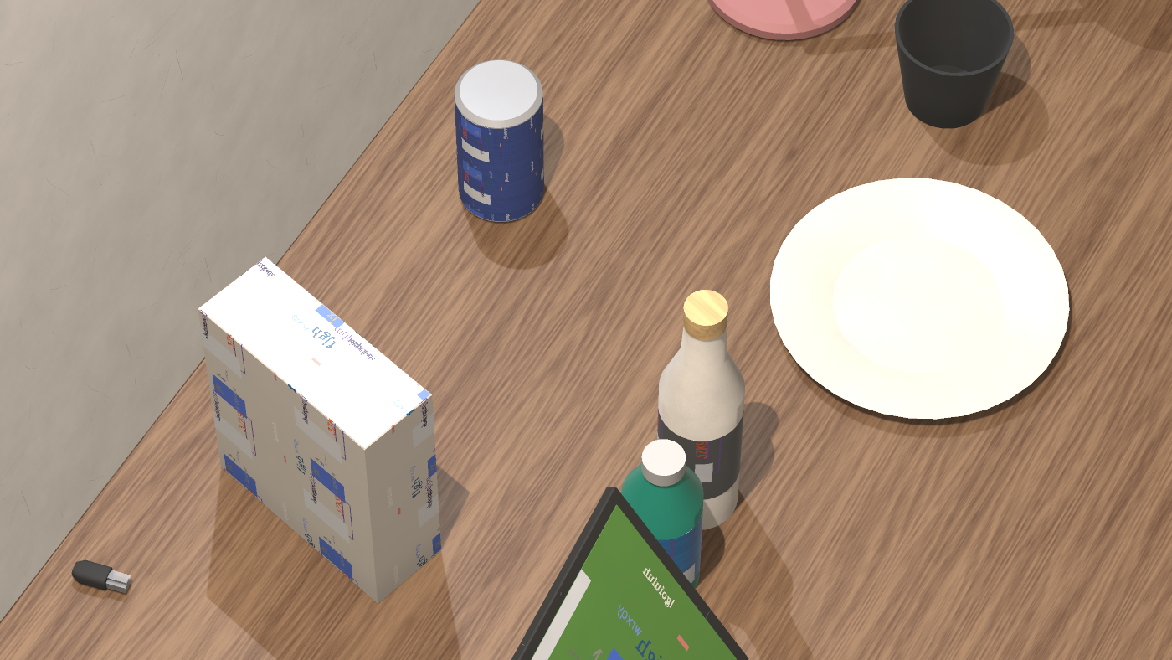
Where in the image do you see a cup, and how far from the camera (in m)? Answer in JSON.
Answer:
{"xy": [951, 57], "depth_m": 2.812}

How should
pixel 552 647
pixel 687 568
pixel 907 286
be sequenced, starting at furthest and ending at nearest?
1. pixel 907 286
2. pixel 687 568
3. pixel 552 647

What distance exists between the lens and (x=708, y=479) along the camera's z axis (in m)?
2.515

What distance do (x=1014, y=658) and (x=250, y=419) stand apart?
56.2 centimetres

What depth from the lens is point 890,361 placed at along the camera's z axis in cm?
265.1

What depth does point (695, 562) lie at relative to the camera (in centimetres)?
250.8

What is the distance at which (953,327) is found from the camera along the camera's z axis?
266.9 cm

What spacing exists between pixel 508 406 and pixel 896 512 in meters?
0.297

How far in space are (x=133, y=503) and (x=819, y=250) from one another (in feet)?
1.811

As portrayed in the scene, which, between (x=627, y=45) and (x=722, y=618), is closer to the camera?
(x=722, y=618)

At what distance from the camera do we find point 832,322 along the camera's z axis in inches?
105.12

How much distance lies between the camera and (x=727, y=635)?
2.476 m

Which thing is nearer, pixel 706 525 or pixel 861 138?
pixel 706 525

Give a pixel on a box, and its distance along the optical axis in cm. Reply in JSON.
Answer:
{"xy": [322, 428], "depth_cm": 240.4}

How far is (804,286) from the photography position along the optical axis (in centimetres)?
268.2

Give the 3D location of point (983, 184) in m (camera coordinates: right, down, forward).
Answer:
(0.307, -0.112, 2.754)

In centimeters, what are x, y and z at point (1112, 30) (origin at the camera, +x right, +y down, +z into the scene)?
(42.1, -23.9, 284.5)

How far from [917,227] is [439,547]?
0.461 metres

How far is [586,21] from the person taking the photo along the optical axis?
2.850m
